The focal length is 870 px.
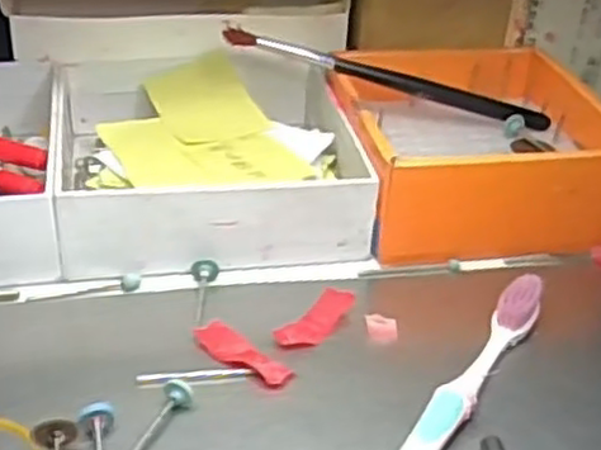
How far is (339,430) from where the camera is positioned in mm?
289

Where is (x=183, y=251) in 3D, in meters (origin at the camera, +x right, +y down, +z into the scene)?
(-0.048, 0.011, 0.358)

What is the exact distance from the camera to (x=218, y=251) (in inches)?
14.15

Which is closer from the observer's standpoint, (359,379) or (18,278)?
(359,379)

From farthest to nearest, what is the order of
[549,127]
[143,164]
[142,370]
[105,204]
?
[549,127] > [143,164] > [105,204] > [142,370]

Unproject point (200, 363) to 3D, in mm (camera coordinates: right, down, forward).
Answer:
(-36, 50, 312)

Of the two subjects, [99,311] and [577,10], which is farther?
[577,10]

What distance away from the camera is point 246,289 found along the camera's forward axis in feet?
1.191

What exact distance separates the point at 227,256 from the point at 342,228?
0.164ft

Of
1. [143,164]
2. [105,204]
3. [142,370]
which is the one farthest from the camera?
[143,164]

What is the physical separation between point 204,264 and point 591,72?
0.261 m

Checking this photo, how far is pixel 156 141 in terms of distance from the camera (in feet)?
1.343

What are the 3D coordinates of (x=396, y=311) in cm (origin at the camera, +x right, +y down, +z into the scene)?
(3.8, 3.5, 34.6)

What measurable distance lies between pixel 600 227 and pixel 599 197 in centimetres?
1.8

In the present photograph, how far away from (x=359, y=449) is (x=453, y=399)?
0.035 metres

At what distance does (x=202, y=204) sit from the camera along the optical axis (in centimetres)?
34.9

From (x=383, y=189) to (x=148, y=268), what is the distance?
0.335 ft

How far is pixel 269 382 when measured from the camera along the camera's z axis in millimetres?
304

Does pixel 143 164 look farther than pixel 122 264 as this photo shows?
Yes

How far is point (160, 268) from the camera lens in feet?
1.175

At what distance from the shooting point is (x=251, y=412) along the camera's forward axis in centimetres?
29.5

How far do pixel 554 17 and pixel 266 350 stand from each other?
259 mm

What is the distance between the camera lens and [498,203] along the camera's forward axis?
14.56 inches
